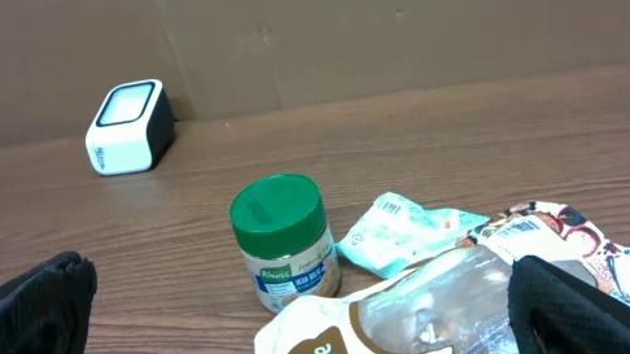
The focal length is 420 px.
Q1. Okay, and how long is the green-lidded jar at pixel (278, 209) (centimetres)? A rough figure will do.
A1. 8

